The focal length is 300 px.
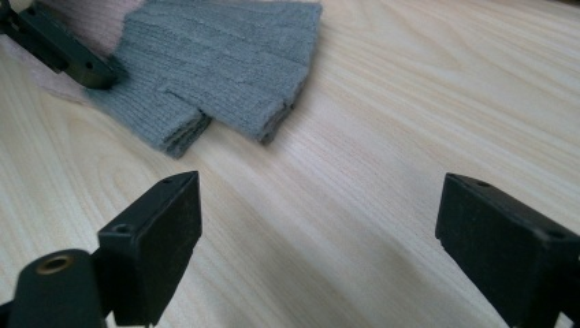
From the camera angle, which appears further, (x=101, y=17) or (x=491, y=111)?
(x=101, y=17)

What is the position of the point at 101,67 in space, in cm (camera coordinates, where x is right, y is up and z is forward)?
(-9.4, 4.8, 14.7)

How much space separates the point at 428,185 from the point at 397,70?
7.0cm

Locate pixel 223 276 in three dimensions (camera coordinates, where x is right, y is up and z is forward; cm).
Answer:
(-2.7, -4.7, 12.4)

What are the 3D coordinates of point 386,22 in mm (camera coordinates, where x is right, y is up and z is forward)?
(60, 88, 184)

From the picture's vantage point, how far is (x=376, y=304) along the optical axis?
0.371ft

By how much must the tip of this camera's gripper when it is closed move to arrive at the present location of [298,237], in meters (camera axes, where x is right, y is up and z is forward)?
(-0.005, -0.025, 0.016)

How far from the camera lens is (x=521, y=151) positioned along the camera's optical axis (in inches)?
5.35

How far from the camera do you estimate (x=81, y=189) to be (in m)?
0.150

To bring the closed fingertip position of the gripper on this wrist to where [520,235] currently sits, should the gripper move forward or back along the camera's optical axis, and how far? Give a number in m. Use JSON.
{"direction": "back", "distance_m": 0.047}

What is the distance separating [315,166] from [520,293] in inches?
3.59

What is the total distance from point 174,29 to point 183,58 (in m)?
0.022

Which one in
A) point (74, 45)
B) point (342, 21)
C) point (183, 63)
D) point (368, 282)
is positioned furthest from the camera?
point (342, 21)

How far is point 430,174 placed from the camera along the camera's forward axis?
13.5 cm

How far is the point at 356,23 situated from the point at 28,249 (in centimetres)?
21.4

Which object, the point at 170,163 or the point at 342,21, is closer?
the point at 170,163

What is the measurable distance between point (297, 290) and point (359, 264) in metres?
0.027

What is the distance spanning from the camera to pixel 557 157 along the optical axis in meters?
0.133

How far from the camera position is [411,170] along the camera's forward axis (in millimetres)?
137

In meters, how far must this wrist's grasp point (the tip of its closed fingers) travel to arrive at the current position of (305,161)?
0.033

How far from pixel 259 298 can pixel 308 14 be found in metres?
0.155

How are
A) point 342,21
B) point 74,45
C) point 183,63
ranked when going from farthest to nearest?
point 342,21 > point 183,63 > point 74,45

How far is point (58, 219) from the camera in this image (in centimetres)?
14.4

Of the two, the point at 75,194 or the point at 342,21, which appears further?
the point at 342,21

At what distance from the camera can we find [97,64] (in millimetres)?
146

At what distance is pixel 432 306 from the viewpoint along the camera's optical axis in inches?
4.36

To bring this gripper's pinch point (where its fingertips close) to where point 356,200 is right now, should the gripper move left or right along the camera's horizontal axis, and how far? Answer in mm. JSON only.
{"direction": "right", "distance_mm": 21}
